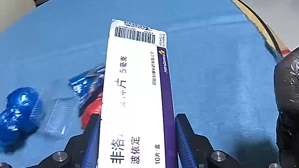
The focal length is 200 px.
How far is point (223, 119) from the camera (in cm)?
25.5
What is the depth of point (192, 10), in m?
0.460
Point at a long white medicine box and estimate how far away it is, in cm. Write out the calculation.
Location: (137, 105)
Edge pixels: (101, 105), (173, 108)
Apparent size = sqrt((173 - 101)**2 + (108 - 105)**2) = 72 px
Physical size ~ 4.4 cm
Distance from the camera = focal length * physical size / apparent size = 200 * 4.4 / 72 = 12.2 cm
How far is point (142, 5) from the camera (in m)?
0.525
